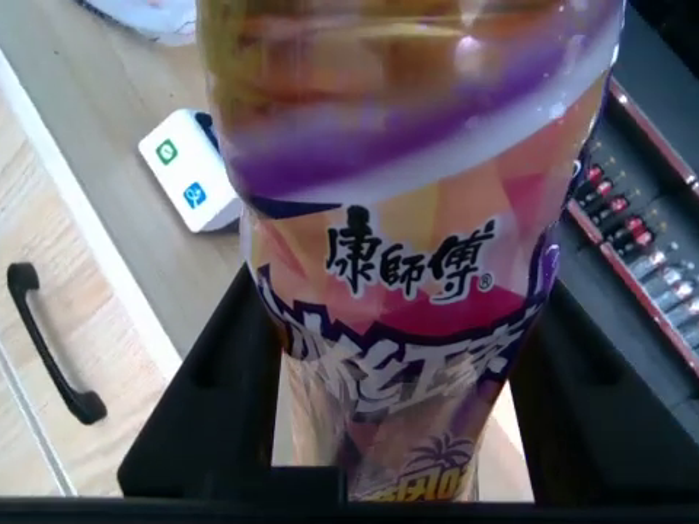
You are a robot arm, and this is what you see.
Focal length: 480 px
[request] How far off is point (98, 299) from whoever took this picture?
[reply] 12.9in
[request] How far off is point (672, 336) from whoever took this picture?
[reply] 71.2in
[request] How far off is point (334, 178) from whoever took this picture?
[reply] 2.6in
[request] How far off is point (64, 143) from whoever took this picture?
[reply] 13.9in
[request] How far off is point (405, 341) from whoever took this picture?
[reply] 3.1in
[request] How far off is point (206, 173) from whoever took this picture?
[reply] 15.1in
